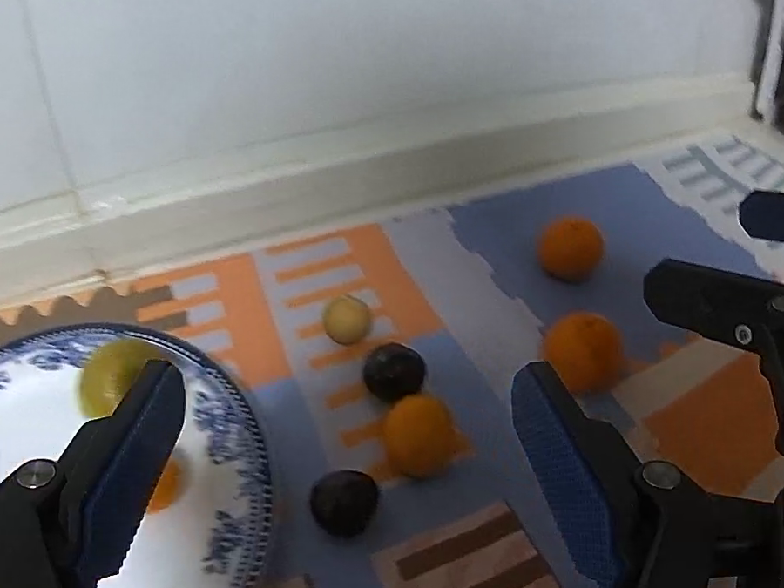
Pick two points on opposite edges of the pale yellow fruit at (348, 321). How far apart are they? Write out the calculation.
Real span ≈ 2.7 cm
Edges: (328, 301), (365, 338)
Span in the image = √((365 − 328)² + (338 − 301)²) = 52 px
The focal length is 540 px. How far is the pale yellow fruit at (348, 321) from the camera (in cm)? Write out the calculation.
Depth = focal length × real span / span in the image = 540 × 2.7 / 52 = 28.0 cm
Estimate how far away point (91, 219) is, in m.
0.326
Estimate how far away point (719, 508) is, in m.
0.061
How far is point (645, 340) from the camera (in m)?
0.262
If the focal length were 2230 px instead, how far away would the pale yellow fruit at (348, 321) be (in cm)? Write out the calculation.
Depth = focal length × real span / span in the image = 2230 × 2.7 / 52 = 115.8 cm
